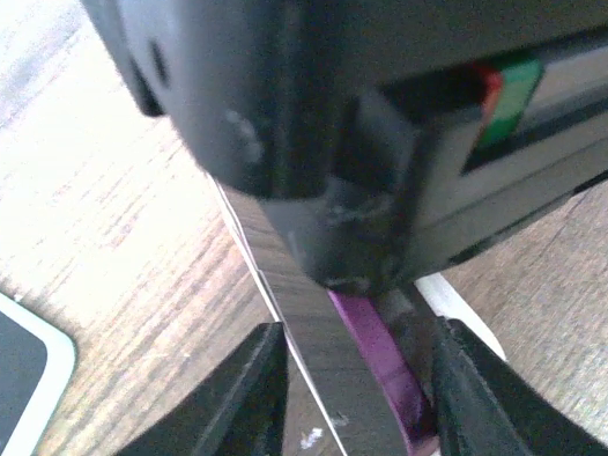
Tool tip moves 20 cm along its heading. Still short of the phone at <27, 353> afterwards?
nope
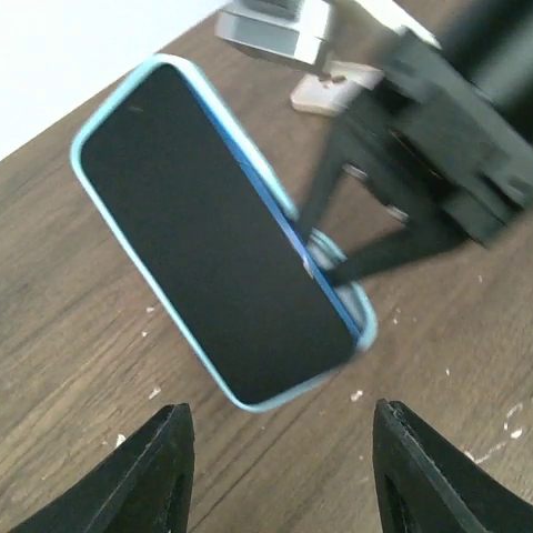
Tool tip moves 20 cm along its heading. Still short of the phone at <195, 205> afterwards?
nope
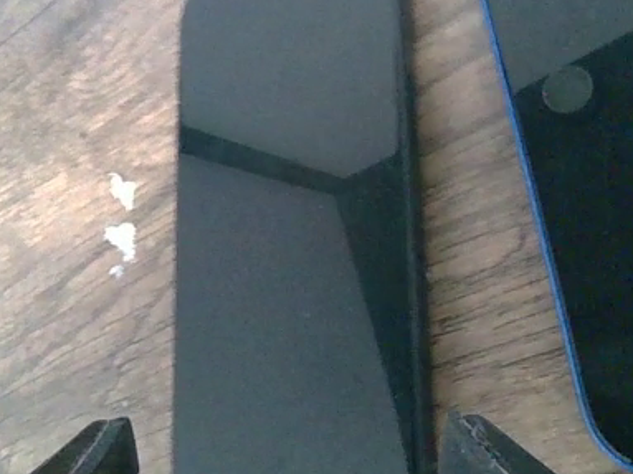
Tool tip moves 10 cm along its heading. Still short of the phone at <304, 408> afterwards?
nope
